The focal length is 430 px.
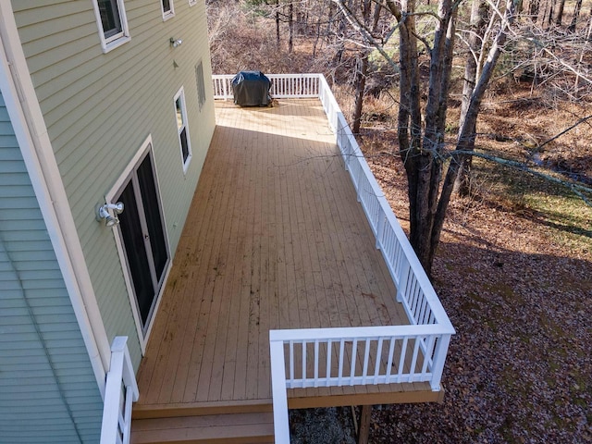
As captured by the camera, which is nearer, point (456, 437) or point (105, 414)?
point (105, 414)

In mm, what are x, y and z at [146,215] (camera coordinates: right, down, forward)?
(-1700, -79, 4836)

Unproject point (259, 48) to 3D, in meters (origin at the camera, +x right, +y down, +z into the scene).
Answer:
(-2.03, -9.64, 23.62)

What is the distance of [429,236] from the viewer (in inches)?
298

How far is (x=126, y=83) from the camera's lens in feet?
13.9

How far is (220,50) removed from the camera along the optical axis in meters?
22.3

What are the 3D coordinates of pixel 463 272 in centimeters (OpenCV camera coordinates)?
(390, 117, 987)

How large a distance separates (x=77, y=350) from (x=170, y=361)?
128 centimetres

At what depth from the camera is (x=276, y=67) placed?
23.1m

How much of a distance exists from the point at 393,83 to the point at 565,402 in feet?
50.4

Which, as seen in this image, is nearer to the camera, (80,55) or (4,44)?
(4,44)

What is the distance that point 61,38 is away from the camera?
9.48 feet

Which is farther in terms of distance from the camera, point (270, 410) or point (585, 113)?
point (585, 113)

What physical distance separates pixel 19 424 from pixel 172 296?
2037mm

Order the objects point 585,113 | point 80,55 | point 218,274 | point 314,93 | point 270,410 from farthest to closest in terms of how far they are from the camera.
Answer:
point 585,113
point 314,93
point 218,274
point 270,410
point 80,55

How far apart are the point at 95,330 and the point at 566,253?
11225 mm

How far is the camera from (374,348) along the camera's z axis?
4.57m

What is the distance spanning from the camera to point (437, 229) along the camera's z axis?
26.8 feet

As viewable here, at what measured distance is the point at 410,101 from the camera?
6.59 meters

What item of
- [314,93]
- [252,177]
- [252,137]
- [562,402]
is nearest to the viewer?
[562,402]

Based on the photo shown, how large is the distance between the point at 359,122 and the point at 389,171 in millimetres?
2545

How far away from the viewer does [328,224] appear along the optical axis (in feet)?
22.9

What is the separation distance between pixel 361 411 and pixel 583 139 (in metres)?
15.8
